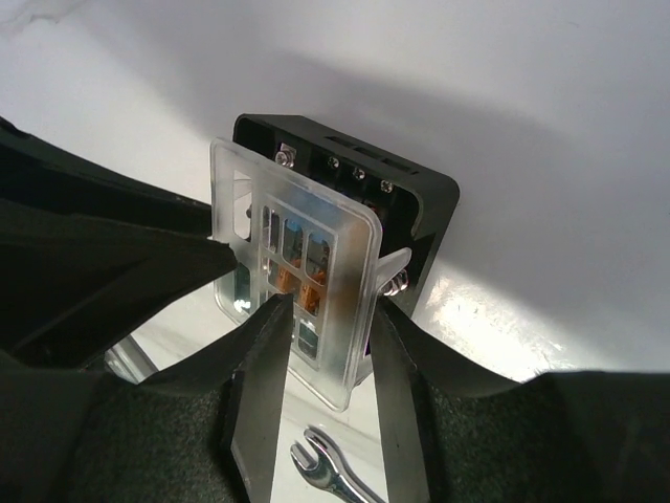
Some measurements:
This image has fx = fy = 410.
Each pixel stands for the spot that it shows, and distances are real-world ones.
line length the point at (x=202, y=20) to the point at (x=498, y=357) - 21.2 centimetres
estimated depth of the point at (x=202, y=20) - 20.7 centimetres
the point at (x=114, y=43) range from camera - 25.9 centimetres
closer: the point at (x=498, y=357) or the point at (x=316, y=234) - The point at (x=316, y=234)
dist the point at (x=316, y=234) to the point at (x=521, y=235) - 7.1 centimetres
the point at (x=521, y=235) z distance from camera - 14.2 centimetres
